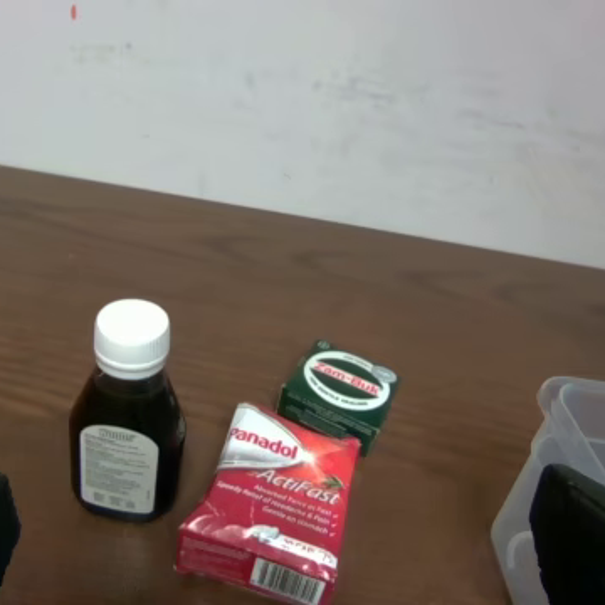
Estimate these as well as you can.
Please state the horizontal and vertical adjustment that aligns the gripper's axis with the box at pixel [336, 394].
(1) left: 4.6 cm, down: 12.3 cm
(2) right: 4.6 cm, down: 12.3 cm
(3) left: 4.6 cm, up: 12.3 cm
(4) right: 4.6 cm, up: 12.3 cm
2

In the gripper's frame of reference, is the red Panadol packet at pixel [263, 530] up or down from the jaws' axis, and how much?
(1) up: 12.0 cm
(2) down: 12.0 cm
2

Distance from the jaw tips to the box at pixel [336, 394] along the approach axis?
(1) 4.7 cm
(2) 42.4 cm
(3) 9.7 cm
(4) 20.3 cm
4

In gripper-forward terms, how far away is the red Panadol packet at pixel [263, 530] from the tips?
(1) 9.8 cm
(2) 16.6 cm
1

